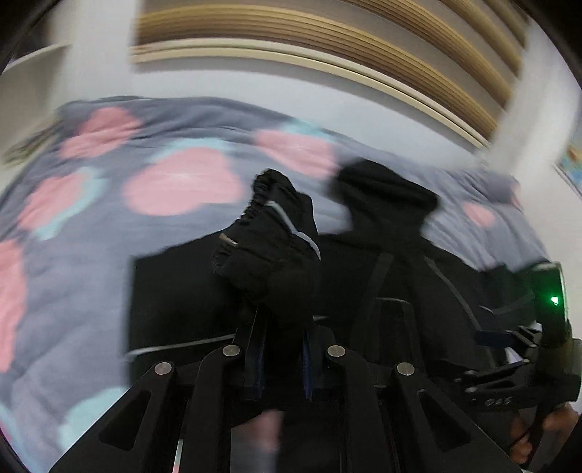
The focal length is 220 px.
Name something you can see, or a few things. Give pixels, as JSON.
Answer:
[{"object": "quilt", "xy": [73, 255]}]

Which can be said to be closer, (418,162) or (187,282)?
(187,282)

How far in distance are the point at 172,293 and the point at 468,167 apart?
3.867 feet

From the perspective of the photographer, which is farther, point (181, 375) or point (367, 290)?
point (367, 290)

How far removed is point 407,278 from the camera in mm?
357

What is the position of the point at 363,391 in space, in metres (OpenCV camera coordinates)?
(0.023, 0.043, 0.055)

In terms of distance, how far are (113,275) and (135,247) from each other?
56mm

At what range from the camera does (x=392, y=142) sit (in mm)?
693

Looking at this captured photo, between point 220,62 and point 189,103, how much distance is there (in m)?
0.151

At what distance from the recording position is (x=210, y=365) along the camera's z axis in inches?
2.63

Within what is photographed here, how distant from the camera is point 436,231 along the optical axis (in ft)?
1.659

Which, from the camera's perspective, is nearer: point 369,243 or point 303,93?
point 369,243

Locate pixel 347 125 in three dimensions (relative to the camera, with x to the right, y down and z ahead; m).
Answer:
(0.197, -0.405, 0.647)

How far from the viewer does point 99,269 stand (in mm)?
238

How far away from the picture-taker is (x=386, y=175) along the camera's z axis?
1.568 feet

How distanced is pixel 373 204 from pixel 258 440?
46.5cm

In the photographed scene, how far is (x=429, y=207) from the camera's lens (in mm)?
470

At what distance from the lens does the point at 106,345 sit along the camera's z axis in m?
0.187
